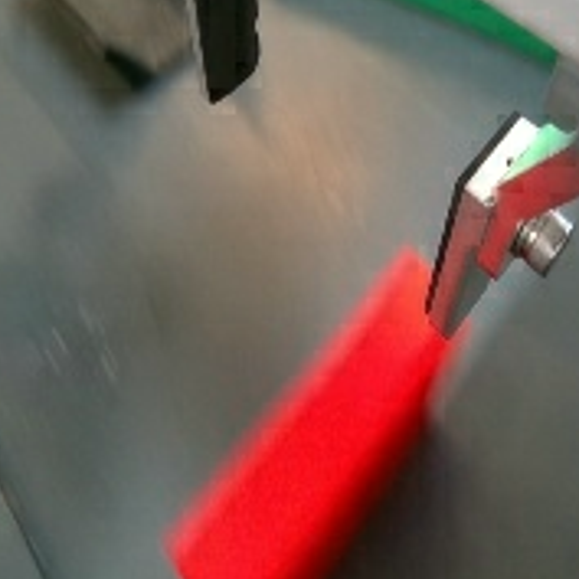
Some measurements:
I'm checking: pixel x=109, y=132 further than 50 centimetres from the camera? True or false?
false

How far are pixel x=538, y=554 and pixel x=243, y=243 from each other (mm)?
156 millimetres

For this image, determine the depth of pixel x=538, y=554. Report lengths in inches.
6.7 inches

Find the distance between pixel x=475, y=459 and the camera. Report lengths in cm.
18.4 centimetres

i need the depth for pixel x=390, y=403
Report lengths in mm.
146 millimetres

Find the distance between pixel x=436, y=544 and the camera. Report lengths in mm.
173 millimetres

